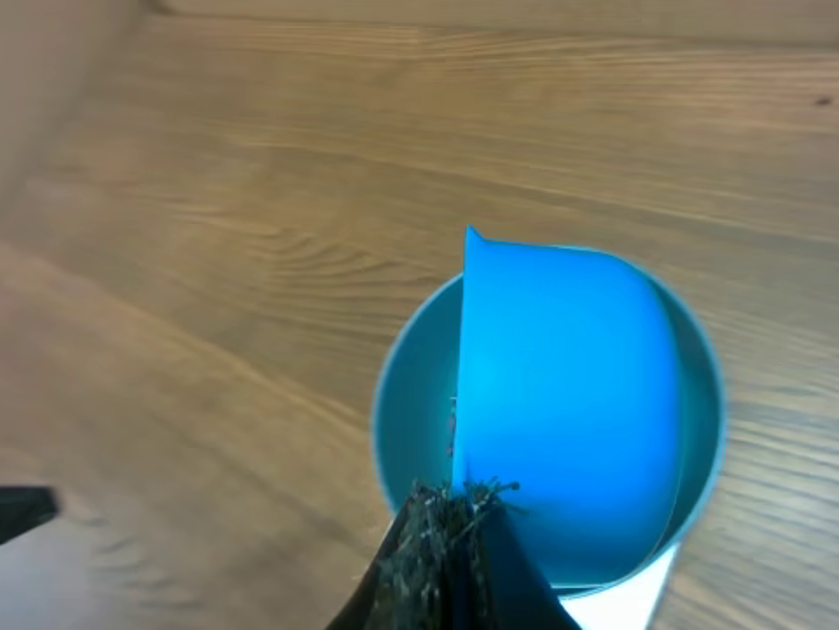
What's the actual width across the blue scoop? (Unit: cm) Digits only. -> 4.4
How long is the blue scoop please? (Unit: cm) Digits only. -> 7.3
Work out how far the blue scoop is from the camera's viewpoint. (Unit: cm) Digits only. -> 10.5
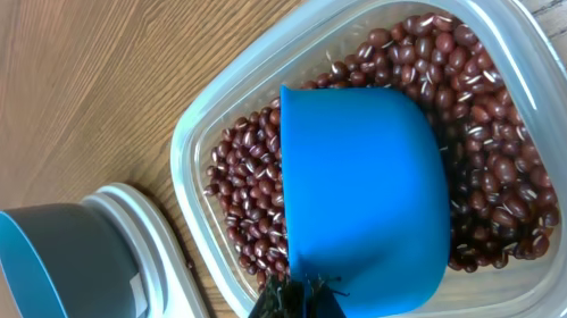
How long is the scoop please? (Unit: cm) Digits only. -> 7.5
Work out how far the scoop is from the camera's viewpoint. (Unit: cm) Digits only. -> 10.8
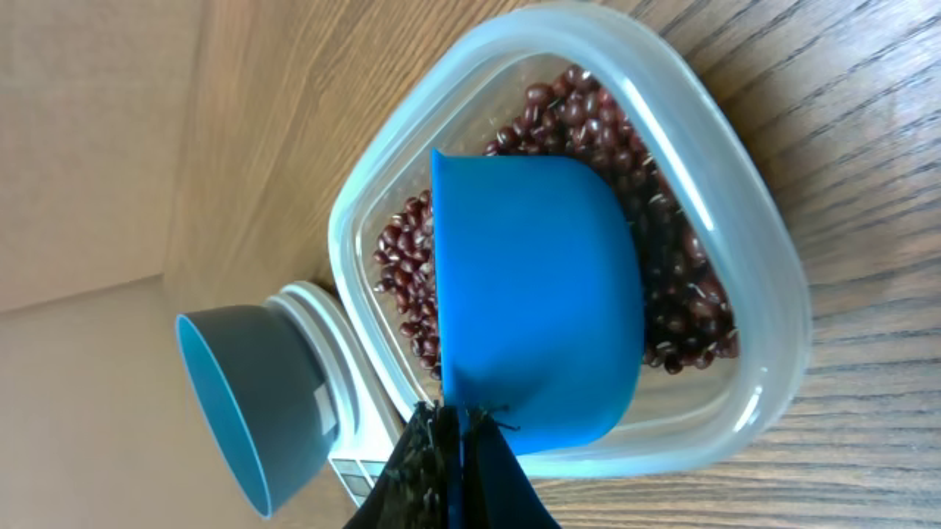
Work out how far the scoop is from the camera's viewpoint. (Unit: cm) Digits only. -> 10.9
